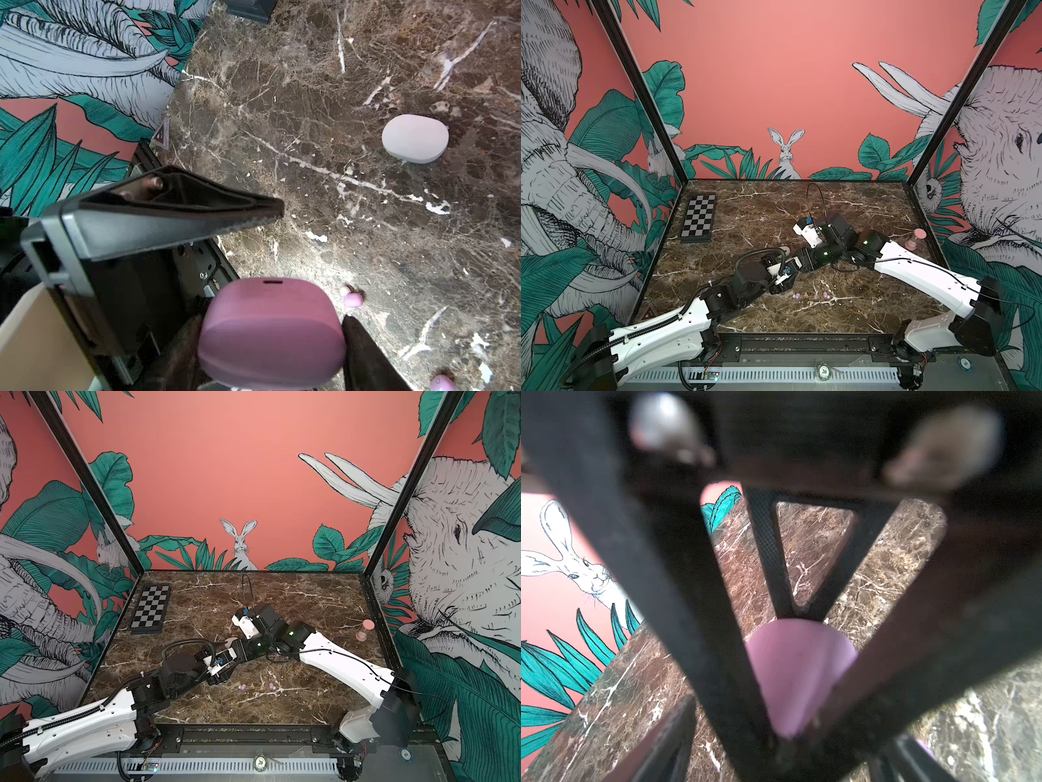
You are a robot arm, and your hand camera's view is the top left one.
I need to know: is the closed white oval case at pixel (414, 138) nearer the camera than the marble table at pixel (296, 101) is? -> yep
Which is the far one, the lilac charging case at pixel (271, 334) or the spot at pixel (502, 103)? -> the spot at pixel (502, 103)
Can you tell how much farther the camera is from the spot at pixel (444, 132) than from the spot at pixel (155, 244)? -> 0.118 metres
